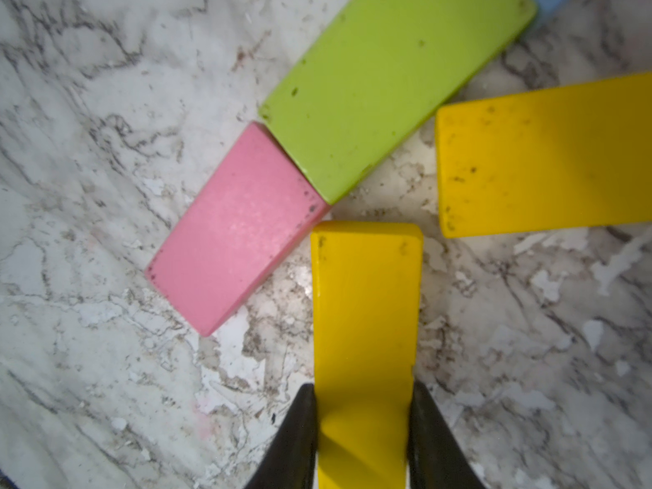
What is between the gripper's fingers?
A yellow block

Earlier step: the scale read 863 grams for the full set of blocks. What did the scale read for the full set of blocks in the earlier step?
863 grams

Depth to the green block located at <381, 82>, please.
about 6.4cm

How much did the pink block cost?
Can't tell from the photo

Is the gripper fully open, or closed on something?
The gripper is closed on something.

